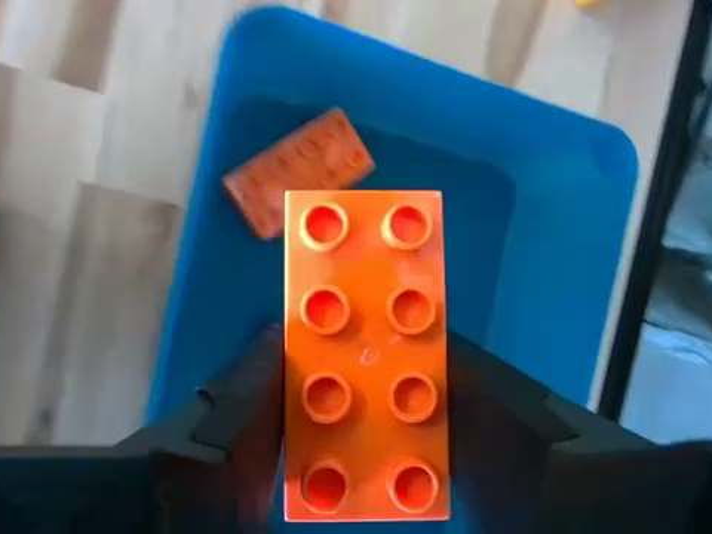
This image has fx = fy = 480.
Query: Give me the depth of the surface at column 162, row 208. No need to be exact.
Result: 22 centimeters or so.
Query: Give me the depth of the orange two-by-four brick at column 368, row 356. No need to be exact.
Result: 9 centimeters or so.
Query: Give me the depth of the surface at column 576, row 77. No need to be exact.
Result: 29 centimeters or so.
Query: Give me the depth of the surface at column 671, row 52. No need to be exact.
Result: 31 centimeters or so.
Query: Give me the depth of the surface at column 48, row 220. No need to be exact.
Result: 20 centimeters or so.
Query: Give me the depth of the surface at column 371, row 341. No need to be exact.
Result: 9 centimeters or so.
